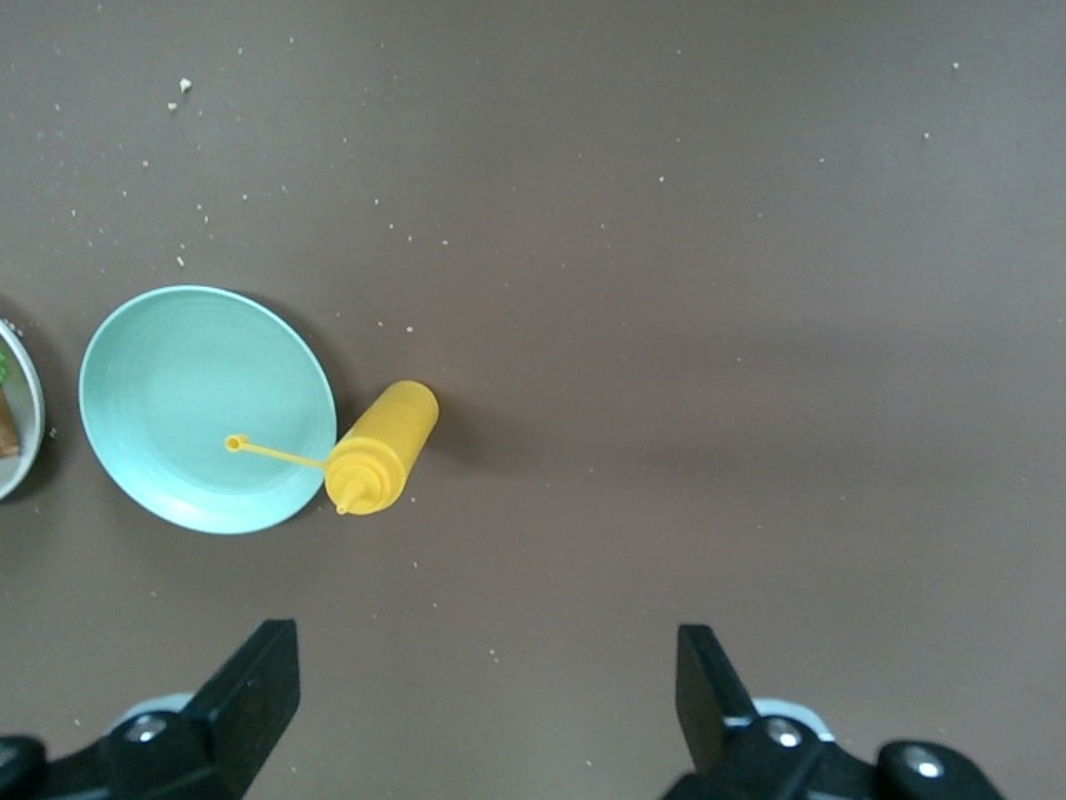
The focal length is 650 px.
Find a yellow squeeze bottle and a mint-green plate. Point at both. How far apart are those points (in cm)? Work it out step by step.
Yellow squeeze bottle: at (372, 459), depth ≈ 36.9 cm
Mint-green plate: at (190, 367), depth ≈ 50.1 cm
Difference in the image plane ≈ 18.6 cm
Depth difference = 50.1 - 36.9 = 13.2 cm
Straight-line distance = √(difference in the image plane² + depth difference²) = √(18.6² + 13.2²) = 22.8 cm
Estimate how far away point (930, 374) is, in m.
0.493
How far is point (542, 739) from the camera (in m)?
0.599
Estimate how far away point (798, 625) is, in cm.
55.9
